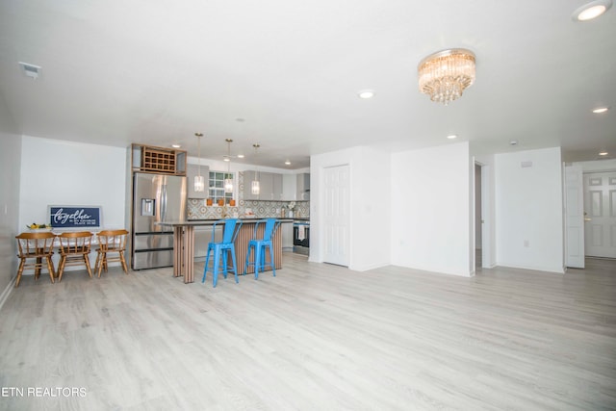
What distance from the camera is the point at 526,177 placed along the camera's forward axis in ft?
19.1

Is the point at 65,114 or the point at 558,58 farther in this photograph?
the point at 65,114

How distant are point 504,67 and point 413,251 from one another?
4.03m

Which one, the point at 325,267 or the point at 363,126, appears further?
the point at 325,267

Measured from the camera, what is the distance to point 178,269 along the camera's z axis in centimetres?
497

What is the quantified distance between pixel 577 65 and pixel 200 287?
15.8 ft

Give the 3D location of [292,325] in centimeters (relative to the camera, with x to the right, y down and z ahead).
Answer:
(-15, 117, 284)

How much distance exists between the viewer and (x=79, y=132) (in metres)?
4.64

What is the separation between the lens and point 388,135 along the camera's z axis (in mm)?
4754

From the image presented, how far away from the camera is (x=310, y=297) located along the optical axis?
3764 mm

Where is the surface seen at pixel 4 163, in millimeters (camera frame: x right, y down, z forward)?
(-3665, -511, 3533)

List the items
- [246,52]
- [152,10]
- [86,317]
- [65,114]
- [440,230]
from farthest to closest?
[440,230] > [65,114] > [86,317] > [246,52] > [152,10]

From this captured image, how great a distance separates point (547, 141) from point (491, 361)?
4.47 meters

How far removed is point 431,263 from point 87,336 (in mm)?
5241

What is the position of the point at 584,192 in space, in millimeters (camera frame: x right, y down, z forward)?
(6912, -337, 7312)

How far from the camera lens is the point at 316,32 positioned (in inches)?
77.8

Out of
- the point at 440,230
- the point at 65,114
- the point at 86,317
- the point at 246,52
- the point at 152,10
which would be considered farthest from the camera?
the point at 440,230

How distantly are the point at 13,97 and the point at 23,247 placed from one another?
284 centimetres

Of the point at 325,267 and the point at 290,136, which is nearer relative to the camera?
the point at 290,136

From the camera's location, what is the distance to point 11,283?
13.6ft

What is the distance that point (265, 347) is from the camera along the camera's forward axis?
238 centimetres

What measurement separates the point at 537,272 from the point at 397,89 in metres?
4.78

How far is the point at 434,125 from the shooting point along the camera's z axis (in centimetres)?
418
